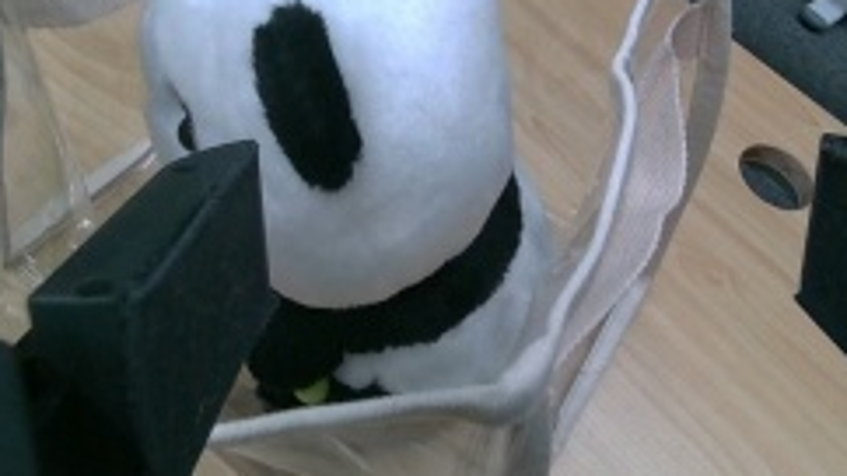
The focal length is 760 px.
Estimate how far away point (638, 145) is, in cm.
23.6
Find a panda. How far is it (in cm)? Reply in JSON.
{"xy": [323, 50], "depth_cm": 16.0}
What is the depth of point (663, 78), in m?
0.25
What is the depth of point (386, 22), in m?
0.17
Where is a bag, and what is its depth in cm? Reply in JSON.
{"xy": [8, 78], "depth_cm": 23.4}
